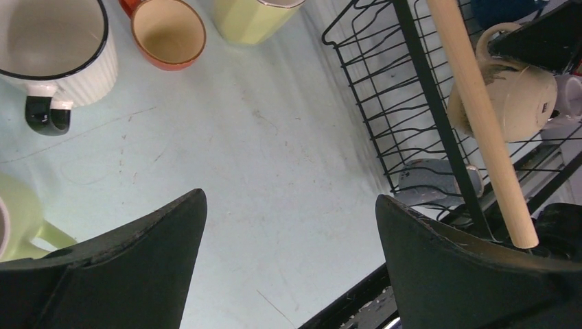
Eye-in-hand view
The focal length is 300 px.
The straight-line distance between the gripper tips and the mug seen at (57,54) is 27.4 centimeters.
The approach-axis offset between the TCP and the pale yellow cup seen at (249,20) is 20.1 centimeters.
To bring the tool in line with the pale yellow cup seen at (249,20), nudge it left.
